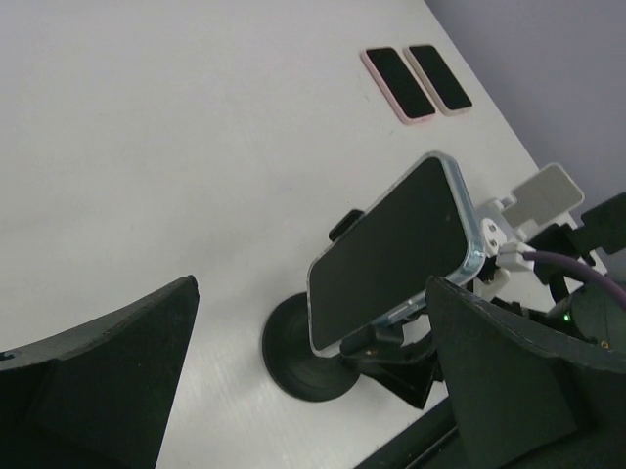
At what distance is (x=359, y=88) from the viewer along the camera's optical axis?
23.47 inches

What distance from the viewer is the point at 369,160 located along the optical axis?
0.54 meters

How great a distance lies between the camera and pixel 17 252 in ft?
1.10

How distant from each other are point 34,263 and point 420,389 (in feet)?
1.19

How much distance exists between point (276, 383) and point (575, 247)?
47.5cm

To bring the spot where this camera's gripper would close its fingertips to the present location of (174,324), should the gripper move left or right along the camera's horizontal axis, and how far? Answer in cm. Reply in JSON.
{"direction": "left", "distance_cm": 4.4}

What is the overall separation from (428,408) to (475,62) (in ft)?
2.27

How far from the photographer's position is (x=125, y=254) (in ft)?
1.21

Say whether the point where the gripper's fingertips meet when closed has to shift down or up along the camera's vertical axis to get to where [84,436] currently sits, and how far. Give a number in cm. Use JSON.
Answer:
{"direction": "down", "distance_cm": 2.2}

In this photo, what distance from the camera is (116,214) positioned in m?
0.38

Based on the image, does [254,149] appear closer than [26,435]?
No

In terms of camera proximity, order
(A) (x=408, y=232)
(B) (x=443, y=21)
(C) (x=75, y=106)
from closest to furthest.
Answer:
(A) (x=408, y=232)
(C) (x=75, y=106)
(B) (x=443, y=21)

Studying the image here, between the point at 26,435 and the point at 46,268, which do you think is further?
the point at 46,268

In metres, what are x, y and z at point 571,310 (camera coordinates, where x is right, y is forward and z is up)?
(0.182, 0.269, -0.049)

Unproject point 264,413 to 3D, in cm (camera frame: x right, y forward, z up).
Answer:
(-4.8, 36.1, -16.3)

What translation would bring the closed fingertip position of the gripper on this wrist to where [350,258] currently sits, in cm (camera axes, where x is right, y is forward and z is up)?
(2.5, 10.9, 0.5)

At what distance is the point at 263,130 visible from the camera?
493 millimetres

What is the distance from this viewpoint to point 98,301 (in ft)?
1.13

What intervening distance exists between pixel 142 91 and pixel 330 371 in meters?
0.38

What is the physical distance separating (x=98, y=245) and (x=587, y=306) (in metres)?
0.41

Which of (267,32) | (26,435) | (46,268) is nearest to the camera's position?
(26,435)

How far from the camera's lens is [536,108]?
71.6 centimetres

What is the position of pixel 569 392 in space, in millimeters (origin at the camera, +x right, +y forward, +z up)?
(44, 65, -26)

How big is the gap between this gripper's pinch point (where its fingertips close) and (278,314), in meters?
0.26

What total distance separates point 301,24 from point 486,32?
0.40m

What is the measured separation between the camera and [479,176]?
24.51 inches

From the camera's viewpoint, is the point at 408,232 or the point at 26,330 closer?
the point at 408,232
